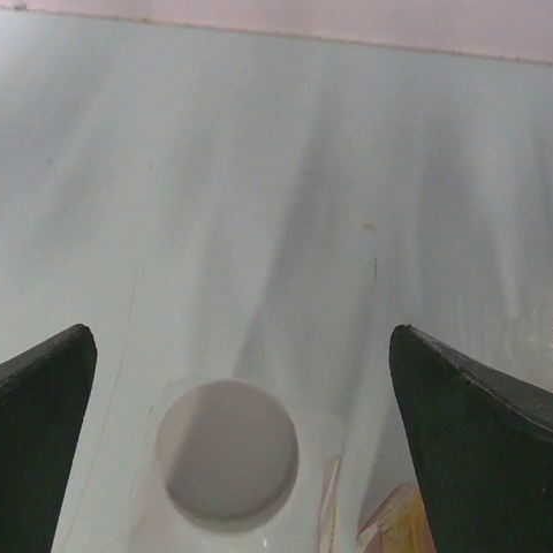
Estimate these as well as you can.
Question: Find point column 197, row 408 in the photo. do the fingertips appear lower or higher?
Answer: The fingertips are higher in the photo.

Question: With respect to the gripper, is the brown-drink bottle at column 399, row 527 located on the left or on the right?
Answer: The brown-drink bottle at column 399, row 527? right.

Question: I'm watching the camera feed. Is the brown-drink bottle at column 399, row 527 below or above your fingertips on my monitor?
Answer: The brown-drink bottle at column 399, row 527 appears below the fingertips in the picture.

